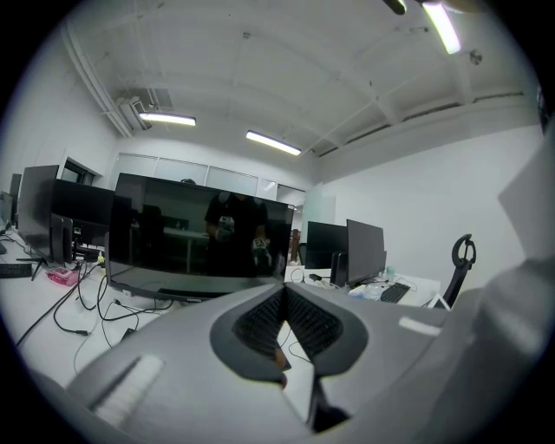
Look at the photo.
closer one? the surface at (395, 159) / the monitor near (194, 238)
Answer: Looking at the surface at (395, 159) and the monitor near (194, 238), the camera sits closer to the monitor near (194, 238).
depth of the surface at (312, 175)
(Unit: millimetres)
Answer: The camera is separated from the surface at (312, 175) by 3671 millimetres.
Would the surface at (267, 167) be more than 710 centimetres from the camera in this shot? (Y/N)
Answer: N
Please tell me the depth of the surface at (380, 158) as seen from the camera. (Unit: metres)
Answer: The surface at (380, 158) is at a depth of 2.000 metres.
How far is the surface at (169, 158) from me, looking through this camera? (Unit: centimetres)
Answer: The surface at (169, 158) lies at roughly 213.9 centimetres from the camera.
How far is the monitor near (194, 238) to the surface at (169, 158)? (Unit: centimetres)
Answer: The straight-line distance between the monitor near (194, 238) and the surface at (169, 158) is 311.1 centimetres.
